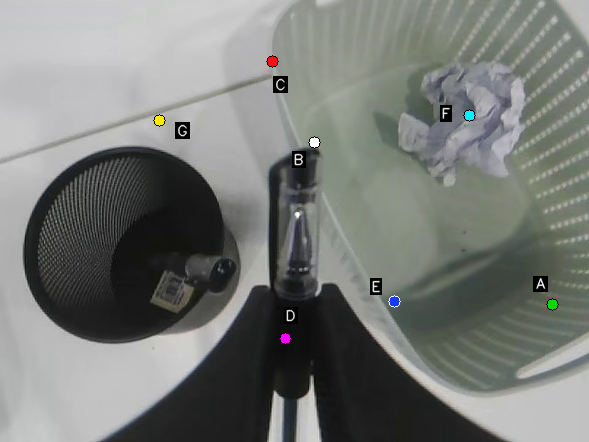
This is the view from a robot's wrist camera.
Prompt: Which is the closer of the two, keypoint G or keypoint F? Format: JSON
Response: {"estimate": "keypoint F"}

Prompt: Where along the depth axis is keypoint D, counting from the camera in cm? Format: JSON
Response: {"estimate_cm": 11.0}

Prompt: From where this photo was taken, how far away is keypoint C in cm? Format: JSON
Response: {"estimate_cm": 21.7}

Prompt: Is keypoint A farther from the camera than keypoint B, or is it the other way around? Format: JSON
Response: {"estimate": "keypoint B"}

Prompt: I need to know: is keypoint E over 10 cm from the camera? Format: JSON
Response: {"estimate": true}

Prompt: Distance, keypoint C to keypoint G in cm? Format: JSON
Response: {"estimate_cm": 12.5}

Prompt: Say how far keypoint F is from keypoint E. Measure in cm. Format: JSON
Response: {"estimate_cm": 12.1}

